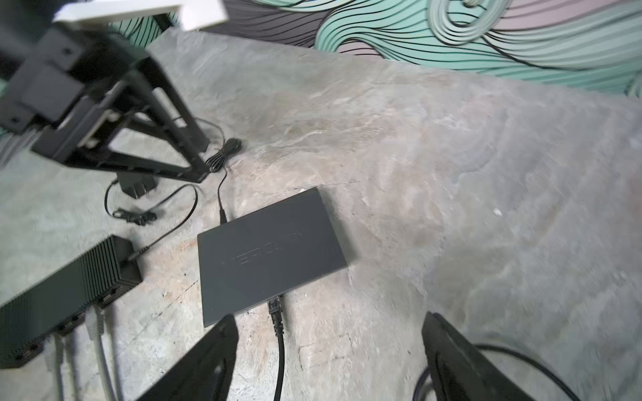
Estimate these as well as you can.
Query: I'd like to know how much farther the surface at <269, 293> is than the surface at <92, 69> from where the camera is.
Result: 0.097 metres
Query: How far is the surface at <204, 207> from where the picture was taken?
Result: 0.328 metres
Query: Which one is closer to the lens, the surface at <502, 254> or the surface at <302, 382>, in this image?
Result: the surface at <302, 382>
